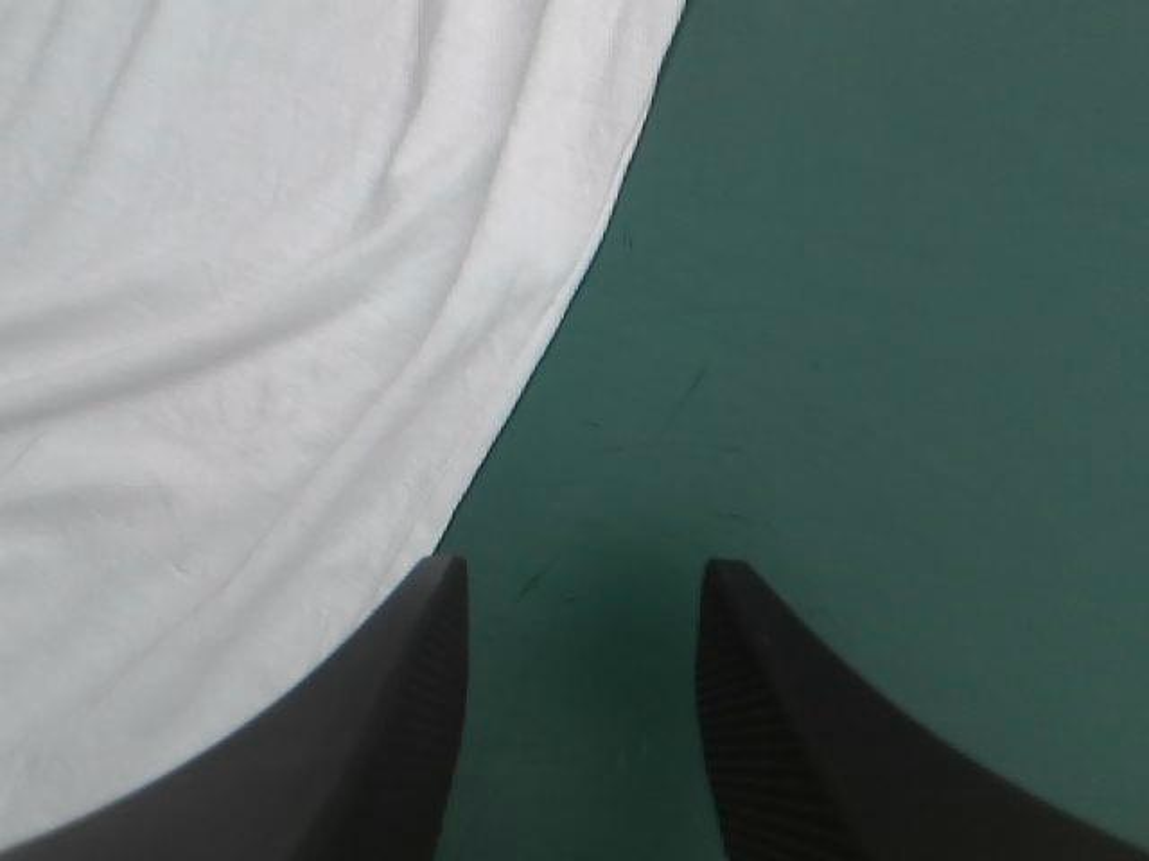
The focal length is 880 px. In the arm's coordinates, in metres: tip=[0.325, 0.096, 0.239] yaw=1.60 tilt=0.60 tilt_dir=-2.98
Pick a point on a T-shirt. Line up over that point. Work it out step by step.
T-shirt: at (270, 357)
Spot straight below the gripper: (617, 610)
Error right in the picture ≈ -0.116 m
Error up in the picture ≈ 0.078 m
Picture right, in the arm's axes = (cos(yaw), sin(yaw)) = (cos(1.60), sin(1.60)) = (-0.029, 1.000)
Picture up, in the arm's axes = (-sin(yaw), cos(yaw)) = (-1.000, -0.029)
Move = error right × picture right + error up × picture up = -0.116 × (-0.029, 1.000) + 0.078 × (-1.000, -0.029) = (-0.075, -0.118) m
Target = tip + move = (0.325, 0.096) + (-0.075, -0.118) = (0.250, -0.022) m
Length of the move = √((-0.075)² + (-0.118)²) = 0.140 m
Lined up to begin with (within 0.02 m)? 0.140 ≥ 0.02, so no
